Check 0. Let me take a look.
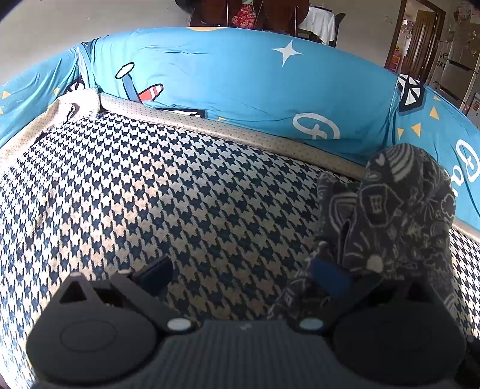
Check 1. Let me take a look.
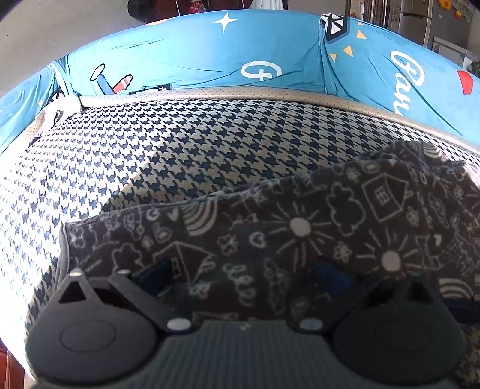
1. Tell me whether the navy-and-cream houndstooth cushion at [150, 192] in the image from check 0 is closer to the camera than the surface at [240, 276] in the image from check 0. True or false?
false
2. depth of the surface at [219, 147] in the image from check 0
around 0.33 m
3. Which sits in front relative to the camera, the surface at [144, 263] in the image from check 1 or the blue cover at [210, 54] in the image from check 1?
the surface at [144, 263] in the image from check 1
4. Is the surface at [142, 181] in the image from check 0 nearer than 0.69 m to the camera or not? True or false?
true
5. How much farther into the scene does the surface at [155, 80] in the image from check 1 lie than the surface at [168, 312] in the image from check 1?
around 0.34 m
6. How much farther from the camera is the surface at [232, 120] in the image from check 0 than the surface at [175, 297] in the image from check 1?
0.24 m
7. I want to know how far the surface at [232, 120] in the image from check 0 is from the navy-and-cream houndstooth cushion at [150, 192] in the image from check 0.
around 0.19 m
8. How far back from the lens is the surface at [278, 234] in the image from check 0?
around 0.24 m
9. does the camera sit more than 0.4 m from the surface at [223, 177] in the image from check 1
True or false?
false
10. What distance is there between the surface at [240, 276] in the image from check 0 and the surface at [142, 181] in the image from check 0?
around 0.18 m
